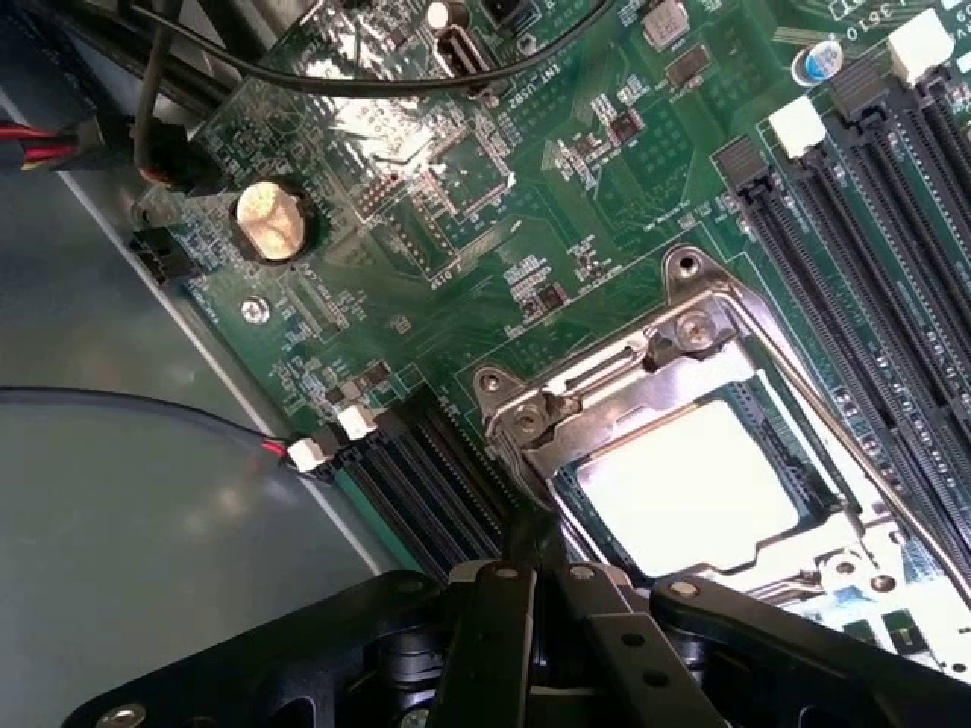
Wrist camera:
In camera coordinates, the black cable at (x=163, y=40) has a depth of 121 mm.
